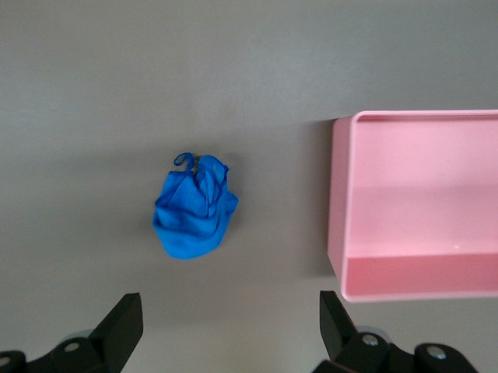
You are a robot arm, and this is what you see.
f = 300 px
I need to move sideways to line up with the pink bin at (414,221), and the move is 266 millimeters right.
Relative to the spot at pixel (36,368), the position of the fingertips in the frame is higher.
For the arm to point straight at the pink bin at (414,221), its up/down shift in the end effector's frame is 28 millimeters down.
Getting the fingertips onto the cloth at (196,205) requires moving 57 millimeters left, 10 millimeters up and 229 millimeters forward.
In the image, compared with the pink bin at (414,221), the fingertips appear lower.
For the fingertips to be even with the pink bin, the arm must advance 295 millimeters.
